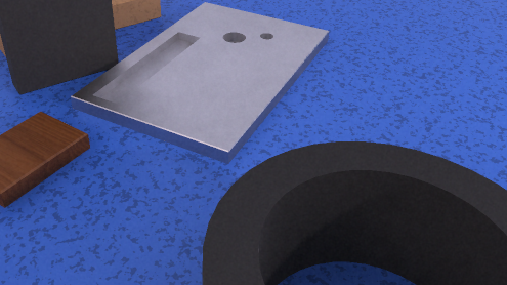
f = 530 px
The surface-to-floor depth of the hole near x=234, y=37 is 0.6 cm.
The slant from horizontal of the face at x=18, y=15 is 90°.
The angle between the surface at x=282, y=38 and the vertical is 90°.
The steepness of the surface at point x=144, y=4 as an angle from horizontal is 90°.
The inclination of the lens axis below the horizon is 38°.
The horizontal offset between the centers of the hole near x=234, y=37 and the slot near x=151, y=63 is 6.2 cm.
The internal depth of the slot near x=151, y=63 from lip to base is 0.5 cm.
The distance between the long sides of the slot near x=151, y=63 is 1.7 cm.
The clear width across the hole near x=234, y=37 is 1.5 cm.
